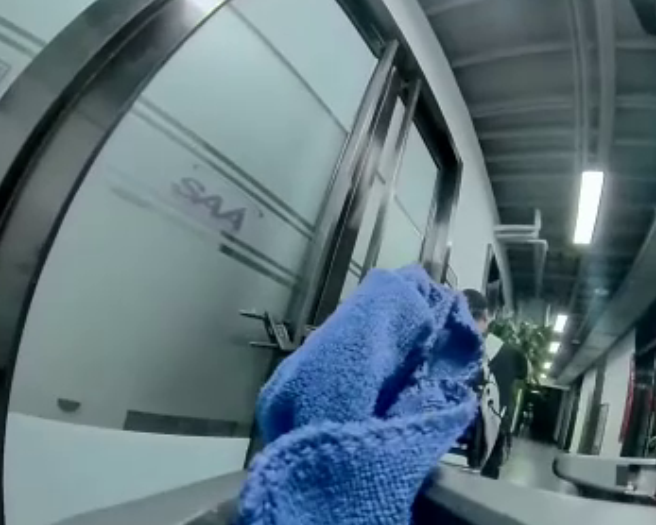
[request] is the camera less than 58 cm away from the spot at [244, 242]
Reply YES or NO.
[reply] NO
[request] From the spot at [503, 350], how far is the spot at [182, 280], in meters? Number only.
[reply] 1.269
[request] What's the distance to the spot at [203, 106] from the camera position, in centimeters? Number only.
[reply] 65.0
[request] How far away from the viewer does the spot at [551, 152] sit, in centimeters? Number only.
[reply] 235.8
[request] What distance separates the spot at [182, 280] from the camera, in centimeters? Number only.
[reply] 60.8
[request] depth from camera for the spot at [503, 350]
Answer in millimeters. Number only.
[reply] 1100
